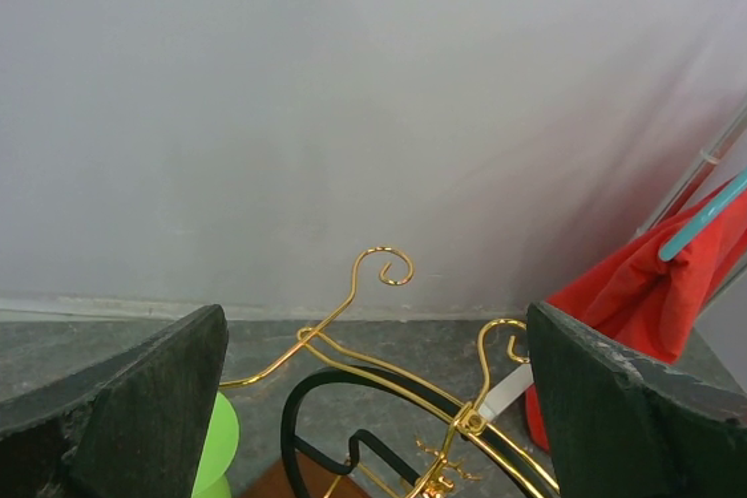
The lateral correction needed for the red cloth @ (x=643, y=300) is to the right.
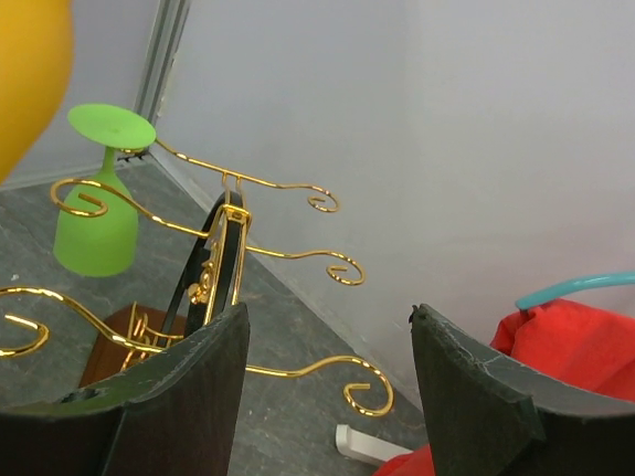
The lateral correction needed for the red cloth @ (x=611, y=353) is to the right.
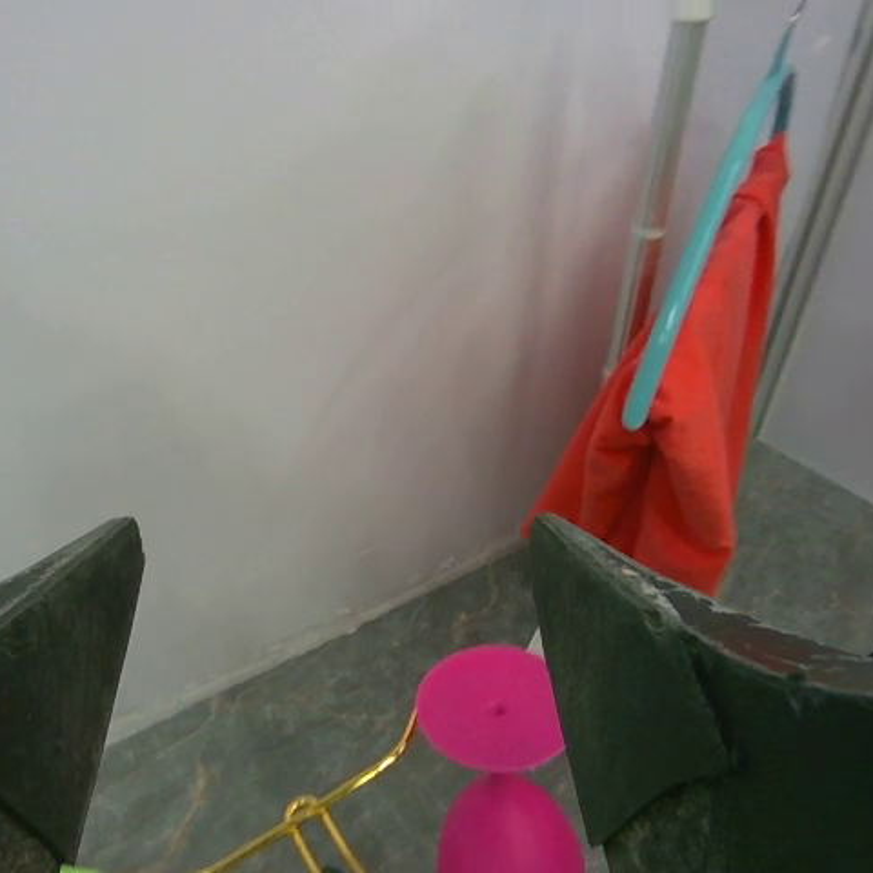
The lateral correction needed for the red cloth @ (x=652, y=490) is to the right.
